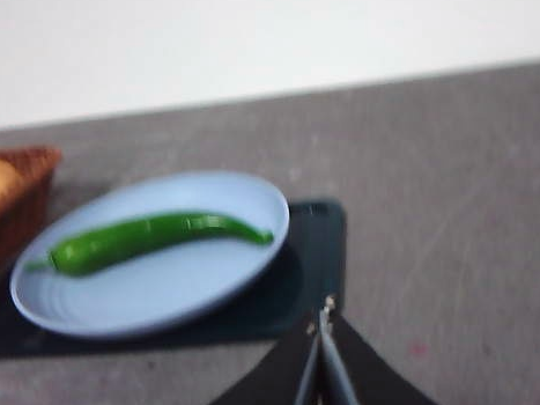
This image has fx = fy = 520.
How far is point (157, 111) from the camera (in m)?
0.760
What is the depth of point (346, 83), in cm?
74.0
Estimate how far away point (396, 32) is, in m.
0.704
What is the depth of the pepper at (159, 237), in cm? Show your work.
Actual span ≈ 14.6 cm
Opposite edges: (47, 257), (247, 223)
Span in pixels = √((247 - 47)² + (257 - 223)²) = 203 px
Depth = focal length · actual span / span in pixels = 520 · 14.6 / 203 = 37.4 cm
